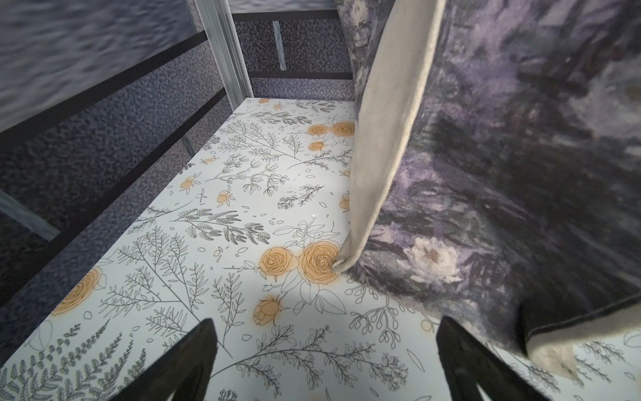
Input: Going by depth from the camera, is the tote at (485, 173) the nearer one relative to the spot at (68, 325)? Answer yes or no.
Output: yes
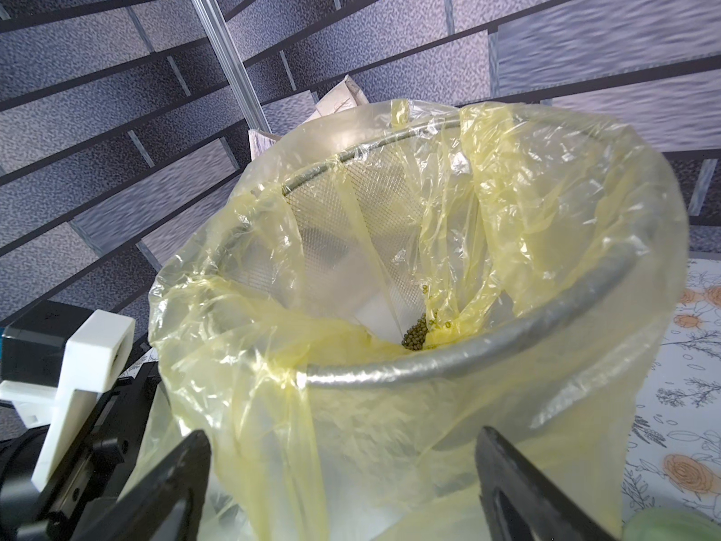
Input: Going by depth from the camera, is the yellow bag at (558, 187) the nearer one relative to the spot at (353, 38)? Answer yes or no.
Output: yes
